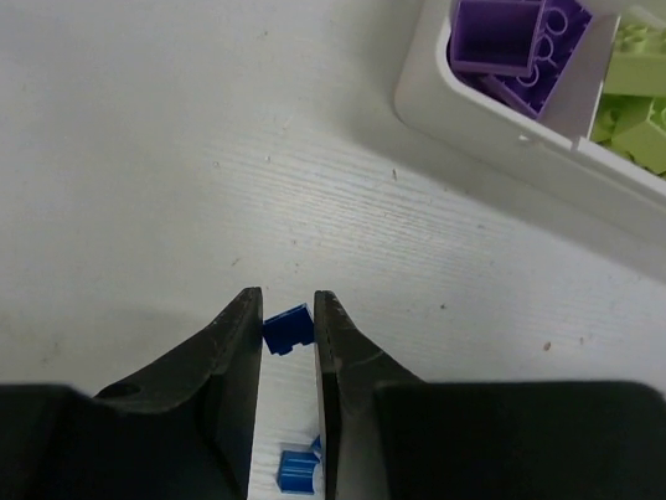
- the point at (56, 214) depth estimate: 20 centimetres
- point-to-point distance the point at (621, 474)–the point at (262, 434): 21 centimetres
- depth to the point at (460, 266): 26 centimetres
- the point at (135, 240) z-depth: 21 centimetres
